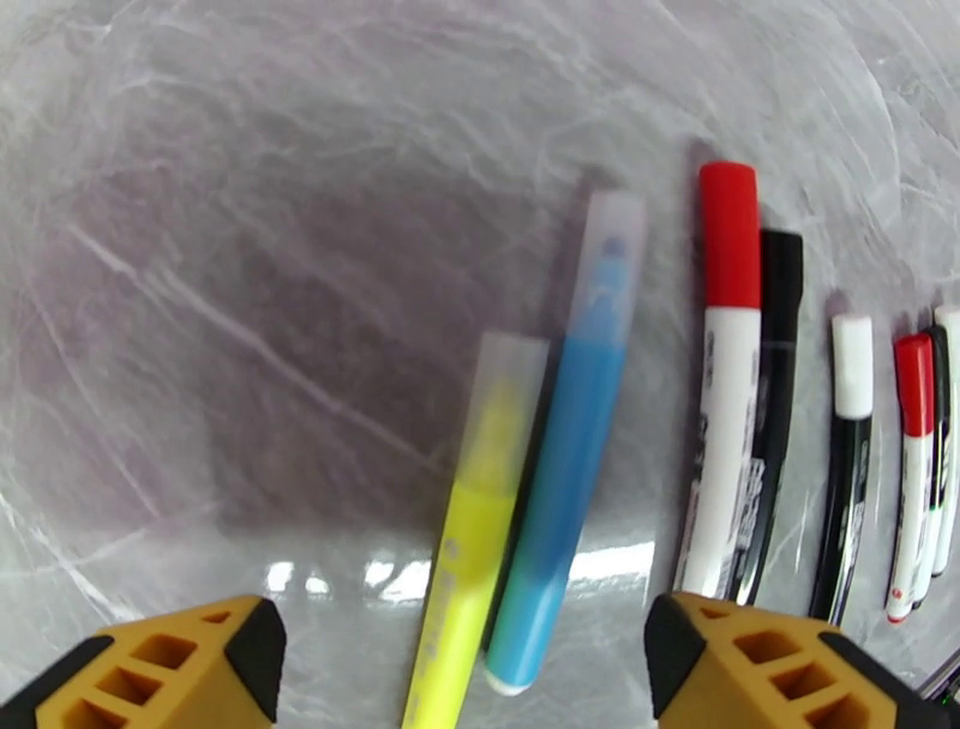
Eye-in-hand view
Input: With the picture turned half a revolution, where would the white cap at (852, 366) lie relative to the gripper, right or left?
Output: left
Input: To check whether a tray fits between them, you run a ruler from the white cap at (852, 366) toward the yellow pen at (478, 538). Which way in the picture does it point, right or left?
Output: left
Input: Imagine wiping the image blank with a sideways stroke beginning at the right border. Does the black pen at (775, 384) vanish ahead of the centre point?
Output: yes
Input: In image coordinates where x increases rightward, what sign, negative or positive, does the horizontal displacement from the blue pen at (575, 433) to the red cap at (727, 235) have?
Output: positive
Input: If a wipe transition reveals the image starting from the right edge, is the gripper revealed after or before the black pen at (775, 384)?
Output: after
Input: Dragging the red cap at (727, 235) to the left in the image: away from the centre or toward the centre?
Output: toward the centre
